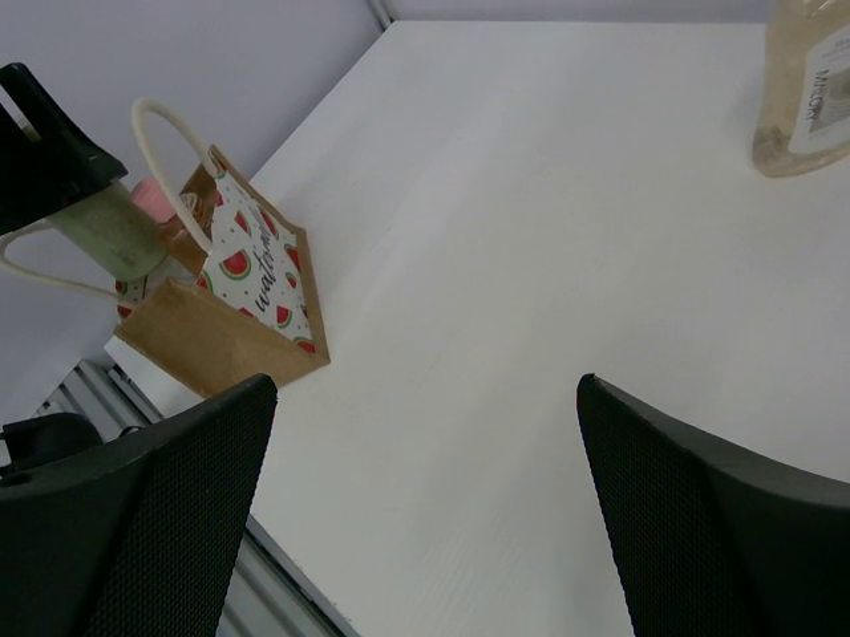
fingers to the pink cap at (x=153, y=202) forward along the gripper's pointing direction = 29.4 cm
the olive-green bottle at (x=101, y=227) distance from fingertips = 40.2 cm
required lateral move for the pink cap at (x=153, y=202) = Left
